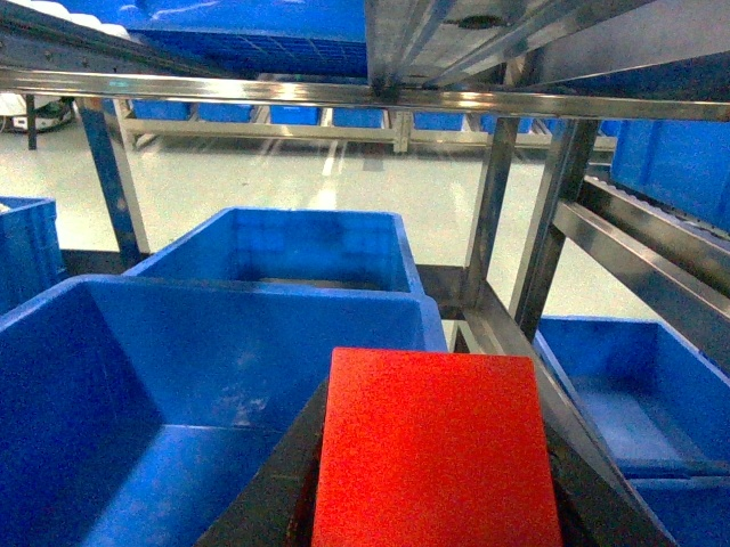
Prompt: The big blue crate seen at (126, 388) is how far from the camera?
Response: It's about 48.7 cm away.

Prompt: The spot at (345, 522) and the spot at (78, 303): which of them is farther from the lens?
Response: That would be the spot at (78, 303).

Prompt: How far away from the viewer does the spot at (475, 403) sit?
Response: About 7.1 cm.

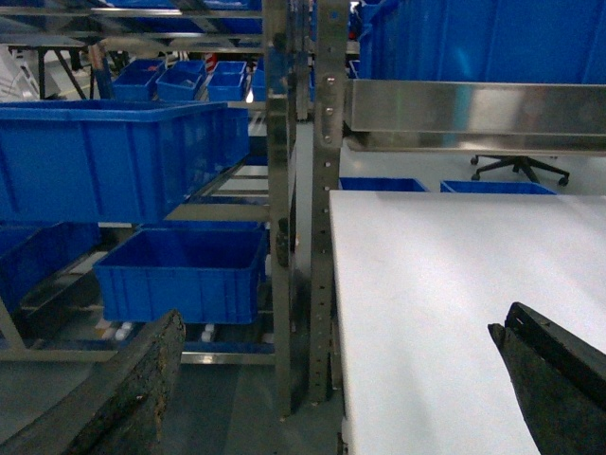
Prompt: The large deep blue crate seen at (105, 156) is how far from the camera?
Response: It's about 56.0 cm away.

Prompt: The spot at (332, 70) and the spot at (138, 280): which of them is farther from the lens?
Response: That would be the spot at (138, 280).

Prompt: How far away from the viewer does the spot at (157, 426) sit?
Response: About 8.7 cm.

